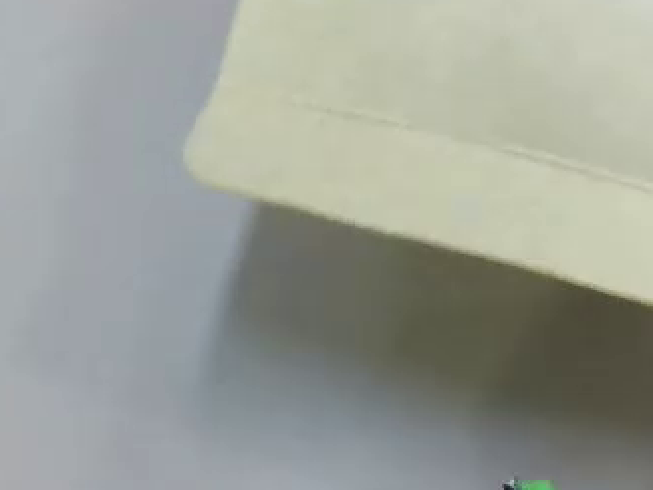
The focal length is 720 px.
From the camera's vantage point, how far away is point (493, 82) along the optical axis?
129 mm

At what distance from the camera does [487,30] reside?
13.3 cm

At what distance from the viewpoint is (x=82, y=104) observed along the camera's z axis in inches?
8.68

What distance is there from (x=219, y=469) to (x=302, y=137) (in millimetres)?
95

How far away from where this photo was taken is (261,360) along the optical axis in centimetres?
18.9

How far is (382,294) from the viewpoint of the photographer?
0.643 feet

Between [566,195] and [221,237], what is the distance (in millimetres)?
109

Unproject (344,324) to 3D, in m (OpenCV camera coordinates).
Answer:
(0.005, 0.021, 0.193)

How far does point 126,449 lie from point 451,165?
11.5cm

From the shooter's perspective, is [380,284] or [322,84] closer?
[322,84]

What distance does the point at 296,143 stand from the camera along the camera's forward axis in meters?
0.127

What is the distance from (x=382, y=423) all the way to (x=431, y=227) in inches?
3.14

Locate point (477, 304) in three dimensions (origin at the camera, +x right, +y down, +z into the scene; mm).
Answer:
(41, 16, 194)

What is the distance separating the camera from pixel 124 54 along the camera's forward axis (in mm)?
227

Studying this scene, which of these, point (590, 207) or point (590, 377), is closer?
point (590, 207)

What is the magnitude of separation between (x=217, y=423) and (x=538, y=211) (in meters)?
0.105

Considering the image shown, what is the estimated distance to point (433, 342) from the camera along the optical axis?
0.625ft

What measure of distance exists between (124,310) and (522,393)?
0.112 m

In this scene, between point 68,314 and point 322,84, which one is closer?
point 322,84

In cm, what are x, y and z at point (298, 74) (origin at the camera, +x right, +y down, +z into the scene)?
(-0.5, -3.2, 13.2)

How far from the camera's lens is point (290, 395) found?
0.185 m
